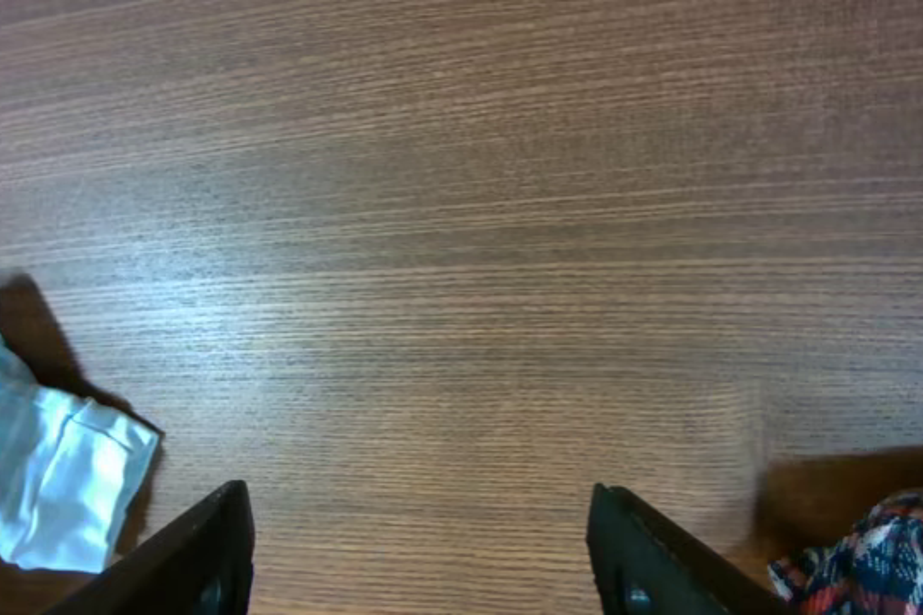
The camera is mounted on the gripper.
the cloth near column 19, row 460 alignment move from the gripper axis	6.8 inches to the left, 3.3 inches down.
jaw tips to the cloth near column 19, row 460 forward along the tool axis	4.3 inches.
